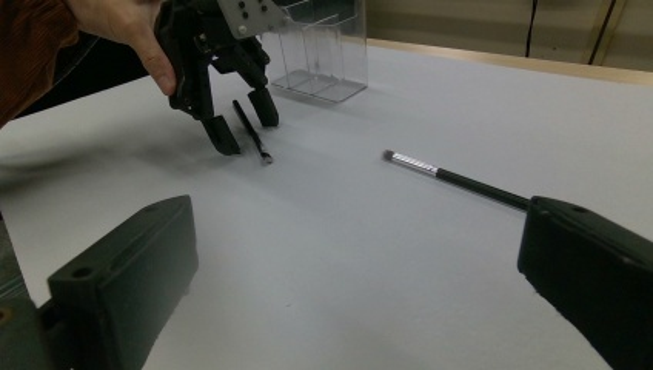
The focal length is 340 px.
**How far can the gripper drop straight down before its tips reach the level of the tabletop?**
roughly 9.2cm

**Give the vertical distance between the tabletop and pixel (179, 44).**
roughly 10.2cm

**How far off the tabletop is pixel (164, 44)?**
roughly 10.4cm

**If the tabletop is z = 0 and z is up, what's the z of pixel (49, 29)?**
roughly 12.4cm

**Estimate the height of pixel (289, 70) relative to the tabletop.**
roughly 2.9cm

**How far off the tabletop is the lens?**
roughly 16.7cm

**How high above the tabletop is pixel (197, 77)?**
roughly 7.5cm

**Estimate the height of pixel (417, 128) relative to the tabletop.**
roughly 0.0cm

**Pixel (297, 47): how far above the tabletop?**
roughly 5.9cm

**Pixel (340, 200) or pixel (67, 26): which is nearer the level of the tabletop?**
pixel (340, 200)

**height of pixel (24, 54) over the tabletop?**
roughly 11.0cm

